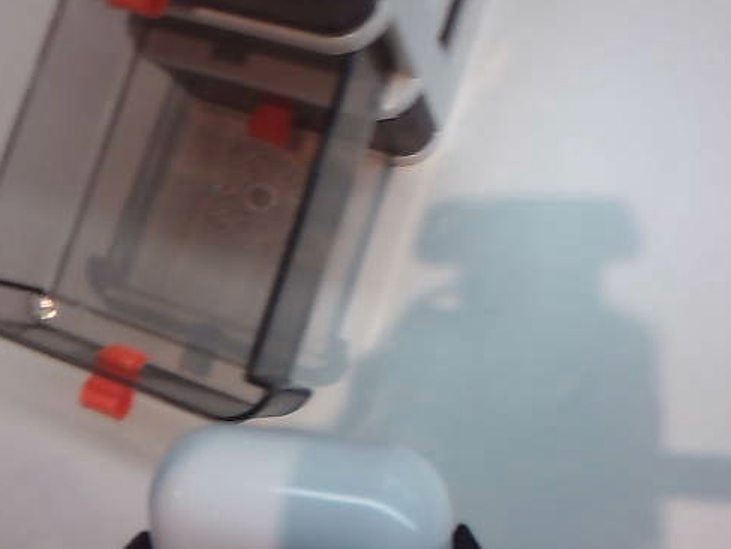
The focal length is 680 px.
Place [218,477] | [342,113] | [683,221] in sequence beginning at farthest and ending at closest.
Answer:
[683,221], [342,113], [218,477]

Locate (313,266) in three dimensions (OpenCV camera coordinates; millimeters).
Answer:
(-17, -2, 227)

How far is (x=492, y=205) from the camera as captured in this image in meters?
0.29

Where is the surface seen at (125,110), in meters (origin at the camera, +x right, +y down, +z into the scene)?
(-0.100, -0.069, 0.290)

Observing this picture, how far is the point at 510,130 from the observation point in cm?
30.0

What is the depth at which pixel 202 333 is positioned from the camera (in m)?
0.32

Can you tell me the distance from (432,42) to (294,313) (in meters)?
0.12

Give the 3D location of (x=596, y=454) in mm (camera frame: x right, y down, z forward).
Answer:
(90, 70, 264)

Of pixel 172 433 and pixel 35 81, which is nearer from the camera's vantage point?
pixel 35 81

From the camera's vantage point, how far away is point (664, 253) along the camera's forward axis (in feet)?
0.90

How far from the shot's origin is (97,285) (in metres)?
0.34

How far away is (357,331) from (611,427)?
11.1 cm

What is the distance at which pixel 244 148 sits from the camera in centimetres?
33.2

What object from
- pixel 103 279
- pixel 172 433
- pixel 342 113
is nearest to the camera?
pixel 342 113

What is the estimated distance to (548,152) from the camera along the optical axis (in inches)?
11.56

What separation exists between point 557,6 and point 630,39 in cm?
3.6

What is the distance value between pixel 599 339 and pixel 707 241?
0.186ft

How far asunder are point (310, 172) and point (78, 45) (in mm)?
118

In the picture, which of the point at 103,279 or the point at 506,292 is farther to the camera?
the point at 103,279

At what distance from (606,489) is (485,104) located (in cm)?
16.9

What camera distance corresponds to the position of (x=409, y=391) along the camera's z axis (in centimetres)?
28.7

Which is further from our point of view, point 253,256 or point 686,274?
point 253,256

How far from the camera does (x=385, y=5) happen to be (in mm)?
209
